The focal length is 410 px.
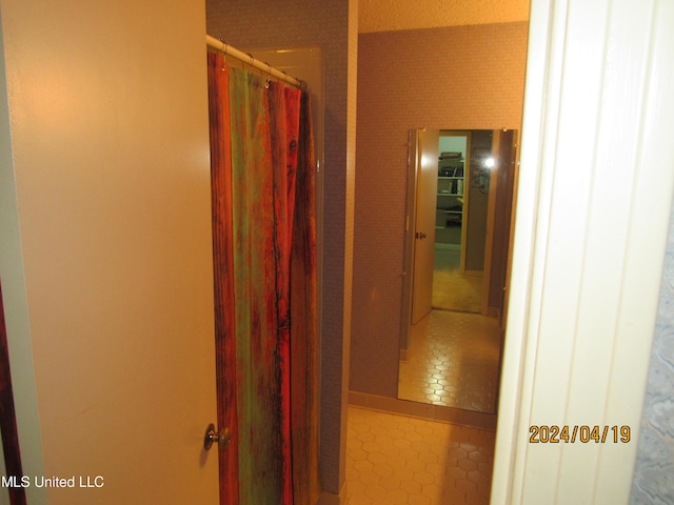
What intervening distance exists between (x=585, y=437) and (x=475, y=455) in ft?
7.55

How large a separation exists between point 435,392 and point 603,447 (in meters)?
2.51

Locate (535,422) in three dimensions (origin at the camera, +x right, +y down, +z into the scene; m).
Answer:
(0.21, 0.18, 0.43)

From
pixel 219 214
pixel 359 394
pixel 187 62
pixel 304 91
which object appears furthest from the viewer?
pixel 359 394

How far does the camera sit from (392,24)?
2408 millimetres

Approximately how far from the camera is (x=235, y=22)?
6.10 ft

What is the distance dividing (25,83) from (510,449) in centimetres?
72

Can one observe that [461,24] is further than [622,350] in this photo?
Yes

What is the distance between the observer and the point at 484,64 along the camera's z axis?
93.7 inches

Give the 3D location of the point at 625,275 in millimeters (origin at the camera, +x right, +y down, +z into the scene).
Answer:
(275, 22, 388)

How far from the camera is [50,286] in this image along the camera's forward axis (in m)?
0.55

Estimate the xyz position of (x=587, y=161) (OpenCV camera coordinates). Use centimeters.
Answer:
(23, -9, 38)

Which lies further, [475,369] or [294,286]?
[475,369]

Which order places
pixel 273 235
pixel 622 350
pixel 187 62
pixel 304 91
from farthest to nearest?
1. pixel 304 91
2. pixel 273 235
3. pixel 187 62
4. pixel 622 350

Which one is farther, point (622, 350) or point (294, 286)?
point (294, 286)

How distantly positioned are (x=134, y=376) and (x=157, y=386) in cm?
8

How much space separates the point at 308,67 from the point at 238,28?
1.35 ft

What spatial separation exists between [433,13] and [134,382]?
7.66 ft

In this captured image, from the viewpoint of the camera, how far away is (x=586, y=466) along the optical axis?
423mm

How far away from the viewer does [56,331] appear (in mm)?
566

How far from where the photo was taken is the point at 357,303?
279 cm

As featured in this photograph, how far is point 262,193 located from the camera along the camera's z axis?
1355mm

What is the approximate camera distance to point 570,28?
1.23 ft
